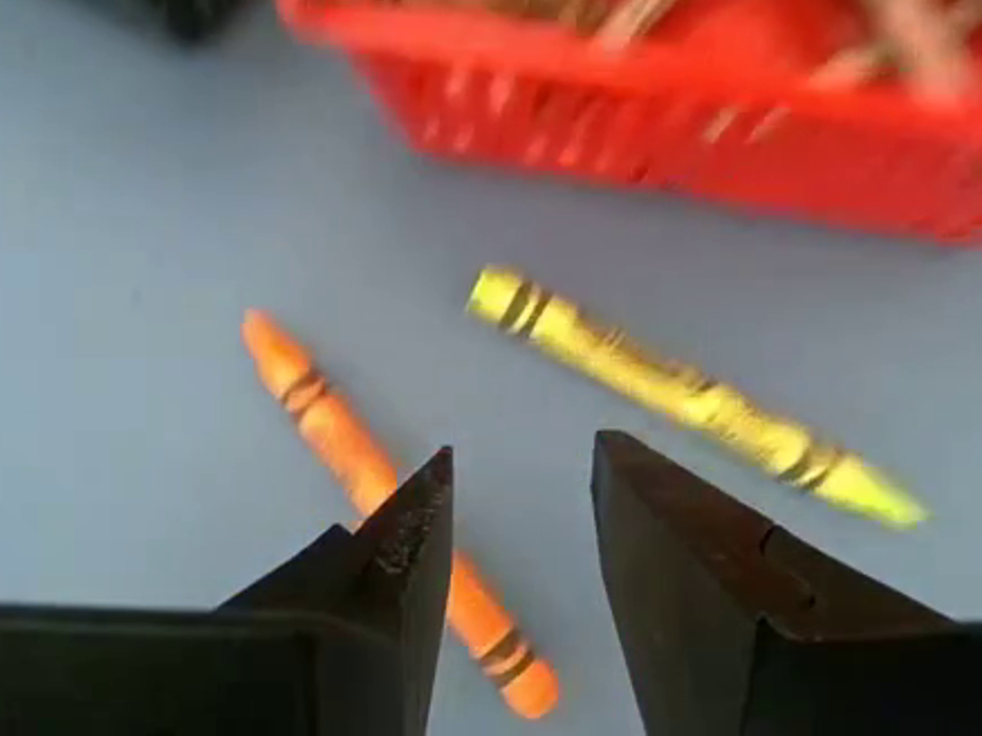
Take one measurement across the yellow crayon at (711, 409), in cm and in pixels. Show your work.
Physical span ~ 9.7 cm
Endpoints: (476, 283), (920, 522)
Span in pixels = sqrt((920 - 476)**2 + (522 - 283)**2) = 504 px
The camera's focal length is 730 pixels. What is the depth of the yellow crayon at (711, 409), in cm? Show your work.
Depth = focal length * physical span / span in pixels = 730 * 9.7 / 504 = 14.0 cm
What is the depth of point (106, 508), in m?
0.144
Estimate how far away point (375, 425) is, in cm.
14.7
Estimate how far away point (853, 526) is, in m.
0.139
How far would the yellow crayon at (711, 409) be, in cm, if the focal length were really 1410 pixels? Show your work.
Depth = focal length * physical span / span in pixels = 1410 * 9.7 / 504 = 27.1 cm
